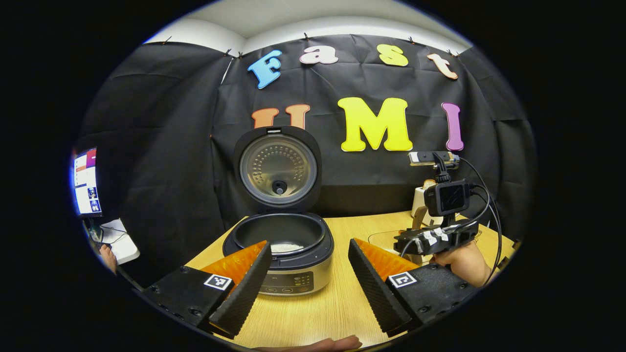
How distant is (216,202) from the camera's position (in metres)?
0.769

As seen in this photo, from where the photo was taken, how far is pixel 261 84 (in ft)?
2.363

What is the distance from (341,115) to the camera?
0.634m

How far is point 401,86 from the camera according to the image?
535 millimetres

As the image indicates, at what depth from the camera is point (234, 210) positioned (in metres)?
0.804

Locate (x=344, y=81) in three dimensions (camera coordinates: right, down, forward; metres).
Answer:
(0.152, -0.530, 0.607)

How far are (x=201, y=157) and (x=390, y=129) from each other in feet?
3.154

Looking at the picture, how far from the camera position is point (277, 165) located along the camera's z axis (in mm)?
376

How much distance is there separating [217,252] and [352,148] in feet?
2.244

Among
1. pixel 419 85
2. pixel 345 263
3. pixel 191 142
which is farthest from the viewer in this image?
pixel 191 142

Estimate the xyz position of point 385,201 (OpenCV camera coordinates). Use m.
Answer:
(0.341, 0.127, 0.668)

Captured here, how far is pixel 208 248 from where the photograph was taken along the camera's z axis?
0.383 metres

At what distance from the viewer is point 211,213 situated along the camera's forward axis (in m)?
0.733

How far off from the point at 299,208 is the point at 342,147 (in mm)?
383

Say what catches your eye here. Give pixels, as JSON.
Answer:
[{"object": "wooden table", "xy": [323, 313]}, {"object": "rice cooker", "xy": [282, 249]}, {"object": "clear dish", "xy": [381, 237]}]

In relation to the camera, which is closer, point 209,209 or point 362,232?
point 362,232

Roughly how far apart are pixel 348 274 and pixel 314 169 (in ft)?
0.991

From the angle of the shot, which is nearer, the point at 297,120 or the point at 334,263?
the point at 334,263
